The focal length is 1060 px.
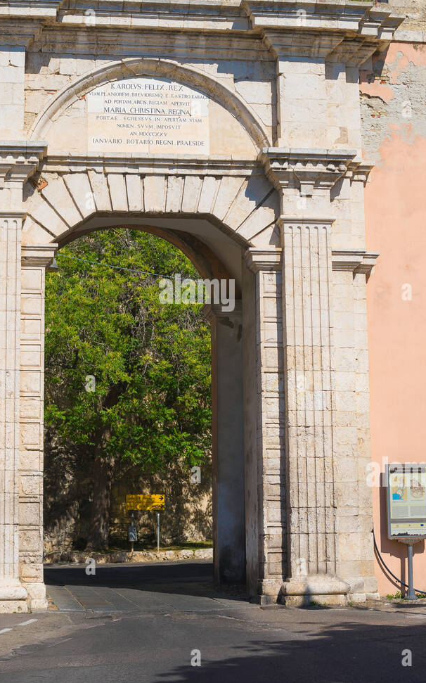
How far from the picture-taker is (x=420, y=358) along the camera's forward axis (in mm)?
14591

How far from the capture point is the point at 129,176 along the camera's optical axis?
13782 millimetres

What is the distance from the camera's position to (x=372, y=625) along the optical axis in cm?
1106

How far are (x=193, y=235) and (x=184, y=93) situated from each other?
368 cm

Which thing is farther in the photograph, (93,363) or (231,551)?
(93,363)

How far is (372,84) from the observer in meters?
14.9

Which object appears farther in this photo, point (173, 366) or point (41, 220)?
point (173, 366)

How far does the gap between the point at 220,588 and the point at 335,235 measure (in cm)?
556

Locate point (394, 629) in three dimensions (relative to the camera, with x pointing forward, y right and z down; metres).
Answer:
(10.62, 1.81, 2.88)

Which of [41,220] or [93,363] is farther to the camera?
[93,363]

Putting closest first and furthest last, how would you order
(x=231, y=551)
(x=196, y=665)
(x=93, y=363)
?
1. (x=196, y=665)
2. (x=231, y=551)
3. (x=93, y=363)

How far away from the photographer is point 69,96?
45.1 feet

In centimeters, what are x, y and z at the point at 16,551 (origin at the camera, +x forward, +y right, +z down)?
(1264, -235, 252)

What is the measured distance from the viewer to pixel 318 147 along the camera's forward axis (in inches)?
551

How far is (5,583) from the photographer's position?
491 inches

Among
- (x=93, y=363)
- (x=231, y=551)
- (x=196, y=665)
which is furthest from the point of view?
(x=93, y=363)

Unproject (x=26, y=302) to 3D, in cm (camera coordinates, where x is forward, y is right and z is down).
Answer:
(1334, -237, -49)

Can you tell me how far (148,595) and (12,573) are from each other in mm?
2894

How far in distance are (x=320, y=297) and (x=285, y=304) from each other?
46 cm

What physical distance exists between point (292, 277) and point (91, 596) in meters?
5.32

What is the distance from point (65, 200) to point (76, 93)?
57.6 inches

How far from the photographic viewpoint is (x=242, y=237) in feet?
45.8

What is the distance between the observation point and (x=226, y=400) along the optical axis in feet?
55.2
